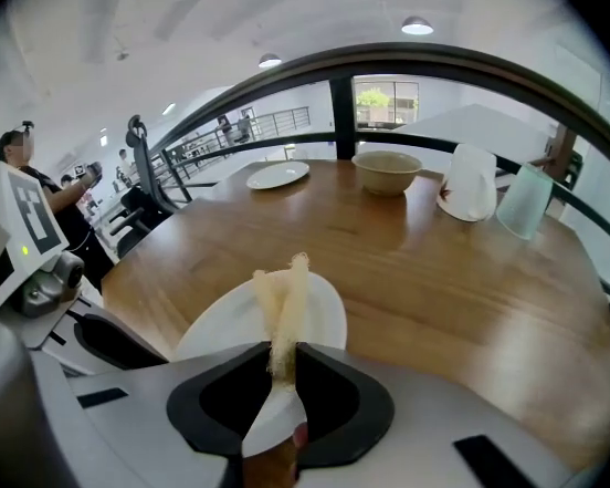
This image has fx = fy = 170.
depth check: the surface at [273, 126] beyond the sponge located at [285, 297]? yes
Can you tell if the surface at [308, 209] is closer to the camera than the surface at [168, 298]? no
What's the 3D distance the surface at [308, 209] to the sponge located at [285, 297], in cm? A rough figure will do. 18 cm
